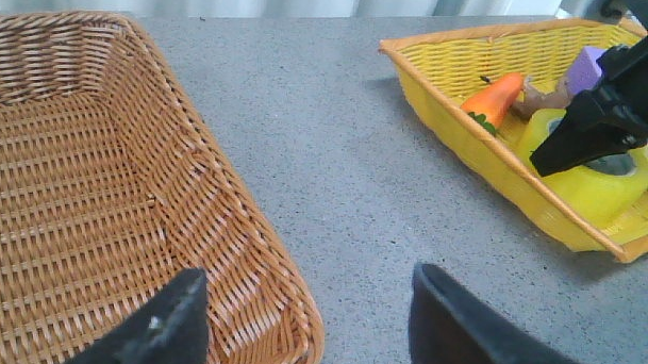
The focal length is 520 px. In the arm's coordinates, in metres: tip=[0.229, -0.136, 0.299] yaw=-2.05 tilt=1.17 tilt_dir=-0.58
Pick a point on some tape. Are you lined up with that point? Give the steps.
Tape: at (596, 187)
Spot straight below the gripper: below the picture
Error right in the picture ≈ 0.267 m
Error up in the picture ≈ 0.232 m
Picture right, in the arm's axes = (cos(yaw), sin(yaw)) = (cos(-2.05), sin(-2.05)) = (-0.461, -0.887)
Picture up, in the arm's axes = (-sin(yaw), cos(yaw)) = (0.887, -0.461)
Move = error right × picture right + error up × picture up = 0.267 × (-0.461, -0.887) + 0.232 × (0.887, -0.461) = (0.083, -0.344) m
New position = tip + move = (0.229, -0.136) + (0.083, -0.344) = (0.312, -0.480) m
Length of the move = √(0.083² + (-0.344)²) = 0.354 m
Lined up (within 0.02 m)? 0.354 ≥ 0.02, so no
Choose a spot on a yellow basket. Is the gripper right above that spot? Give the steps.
Yellow basket: at (466, 147)
Spot straight below the gripper: below the picture
Error right in the picture ≈ 0.179 m
Error up in the picture ≈ 0.279 m
Picture right, in the arm's axes = (cos(yaw), sin(yaw)) = (cos(-2.05), sin(-2.05)) = (-0.461, -0.887)
Picture up, in the arm's axes = (-sin(yaw), cos(yaw)) = (0.887, -0.461)
Move = error right × picture right + error up × picture up = 0.179 × (-0.461, -0.887) + 0.279 × (0.887, -0.461) = (0.165, -0.287) m
New position = tip + move = (0.229, -0.136) + (0.165, -0.287) = (0.394, -0.423) m
Length of the move = √(0.165² + (-0.287)²) = 0.331 m
Lined up (within 0.02 m)? 0.331 ≥ 0.02, so no
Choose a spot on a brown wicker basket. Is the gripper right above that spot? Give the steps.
Brown wicker basket: at (73, 200)
Spot straight below the gripper: below the picture
Error right in the picture ≈ -0.108 m
Error up in the picture ≈ 0.173 m
Picture right, in the arm's axes = (cos(yaw), sin(yaw)) = (cos(-2.05), sin(-2.05)) = (-0.461, -0.887)
Picture up, in the arm's axes = (-sin(yaw), cos(yaw)) = (0.887, -0.461)
Move = error right × picture right + error up × picture up = -0.108 × (-0.461, -0.887) + 0.173 × (0.887, -0.461) = (0.203, 0.016) m
New position = tip + move = (0.229, -0.136) + (0.203, 0.016) = (0.432, -0.120) m
Length of the move = √(0.203² + 0.016²) = 0.204 m
Lined up (within 0.02 m)? 0.204 ≥ 0.02, so no
